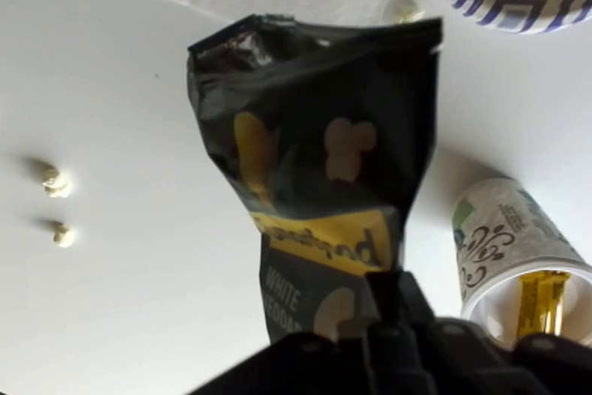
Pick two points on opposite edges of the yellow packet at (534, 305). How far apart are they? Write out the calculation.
True size ≈ 2.4 cm
Edge pixels: (520, 304), (562, 307)
Size in the image = sqrt((562 - 520)^2 + (307 - 304)^2) = 42 px
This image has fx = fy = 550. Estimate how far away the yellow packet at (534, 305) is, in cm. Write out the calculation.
Depth = focal length * true size / size in the image = 550 * 2.4 / 42 = 31.4 cm
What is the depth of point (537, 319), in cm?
32.6
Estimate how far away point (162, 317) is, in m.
0.52
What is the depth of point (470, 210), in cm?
38.8
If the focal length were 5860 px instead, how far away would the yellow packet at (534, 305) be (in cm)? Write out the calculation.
Depth = focal length * true size / size in the image = 5860 * 2.4 / 42 = 334.9 cm
